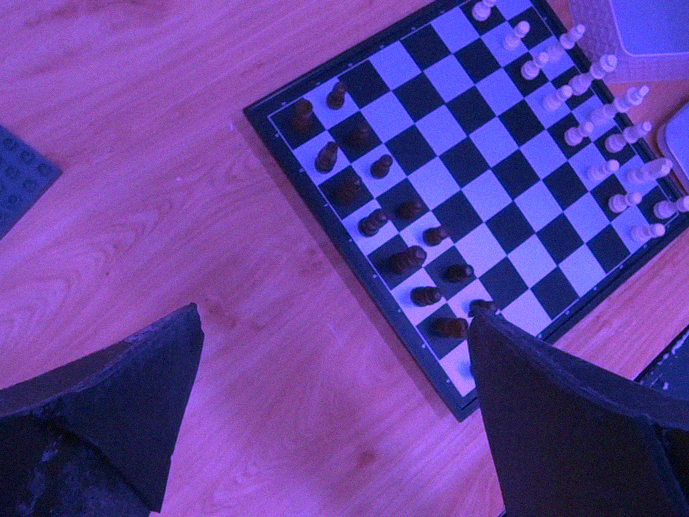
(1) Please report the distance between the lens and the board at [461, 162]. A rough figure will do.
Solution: The z-distance from the camera to the board at [461, 162] is 42cm.
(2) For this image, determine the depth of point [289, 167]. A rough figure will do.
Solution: Seen from the camera, point [289, 167] lies at a depth of 39cm.
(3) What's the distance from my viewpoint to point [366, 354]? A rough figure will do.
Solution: From where the picture was taken, point [366, 354] is about 40cm away.
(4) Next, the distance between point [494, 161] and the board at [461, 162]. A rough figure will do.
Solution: The direct distance between point [494, 161] and the board at [461, 162] works out to 3cm.
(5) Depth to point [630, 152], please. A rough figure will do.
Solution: The distance between the lens and point [630, 152] is 45cm.
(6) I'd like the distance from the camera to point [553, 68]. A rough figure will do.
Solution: The range from the camera to point [553, 68] is 45cm.
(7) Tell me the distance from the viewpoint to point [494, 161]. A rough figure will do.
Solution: Point [494, 161] is at a depth of 42cm.
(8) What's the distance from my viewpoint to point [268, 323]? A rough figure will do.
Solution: By my estimate, point [268, 323] is 39cm from the camera.
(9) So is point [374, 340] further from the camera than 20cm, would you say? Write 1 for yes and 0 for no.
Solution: 1
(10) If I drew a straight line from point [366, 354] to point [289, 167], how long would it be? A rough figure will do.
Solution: Measured point to point, point [366, 354] and point [289, 167] are 17cm apart.
